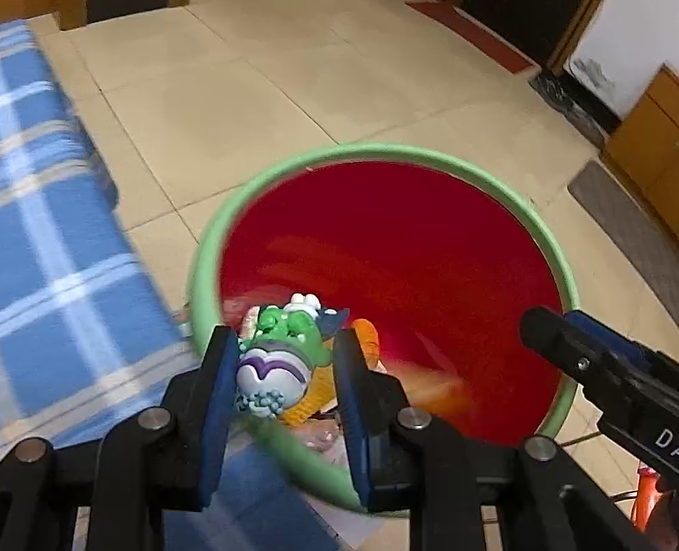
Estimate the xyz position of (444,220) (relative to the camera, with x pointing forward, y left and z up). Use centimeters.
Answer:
(32.4, -8.4, 4.2)

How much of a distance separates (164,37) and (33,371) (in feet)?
4.684

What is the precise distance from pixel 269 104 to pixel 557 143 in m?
1.263

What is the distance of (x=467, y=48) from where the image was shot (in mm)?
1890

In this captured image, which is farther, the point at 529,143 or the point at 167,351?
the point at 529,143

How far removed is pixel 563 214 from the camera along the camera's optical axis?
1.298 meters

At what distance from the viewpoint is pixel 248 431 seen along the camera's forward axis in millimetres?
148

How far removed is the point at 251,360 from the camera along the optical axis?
11.6 centimetres

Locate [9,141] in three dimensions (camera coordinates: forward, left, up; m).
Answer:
(0.167, 0.178, 0.069)

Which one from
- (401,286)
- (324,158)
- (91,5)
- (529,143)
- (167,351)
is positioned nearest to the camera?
(167,351)

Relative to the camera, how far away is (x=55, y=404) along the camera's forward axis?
0.123 meters

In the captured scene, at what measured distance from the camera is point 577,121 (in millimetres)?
1781

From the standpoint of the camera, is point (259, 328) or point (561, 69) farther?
point (561, 69)

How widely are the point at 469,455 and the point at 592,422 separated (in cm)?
104.6

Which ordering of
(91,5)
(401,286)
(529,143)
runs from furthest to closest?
1. (529,143)
2. (91,5)
3. (401,286)

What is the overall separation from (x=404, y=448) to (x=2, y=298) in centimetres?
16.2

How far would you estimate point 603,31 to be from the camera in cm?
169.1

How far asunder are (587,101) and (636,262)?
1157 mm

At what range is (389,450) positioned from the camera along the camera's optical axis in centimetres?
7.4

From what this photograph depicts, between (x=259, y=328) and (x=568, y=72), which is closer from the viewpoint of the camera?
(x=259, y=328)

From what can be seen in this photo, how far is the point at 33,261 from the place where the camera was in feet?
0.476

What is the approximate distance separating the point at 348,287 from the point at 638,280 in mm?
1398

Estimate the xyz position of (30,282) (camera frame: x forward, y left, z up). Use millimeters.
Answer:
(141, 127, -6)
